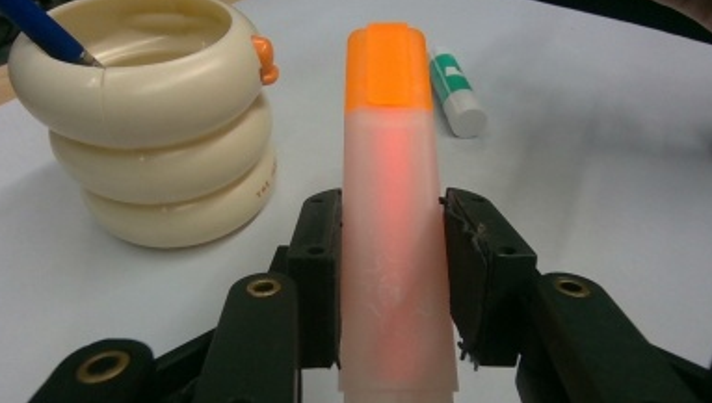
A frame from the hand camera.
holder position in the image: 160,145
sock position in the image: no sock in this image
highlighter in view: yes
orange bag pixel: can't see any orange bag
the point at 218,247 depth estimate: 215 millimeters
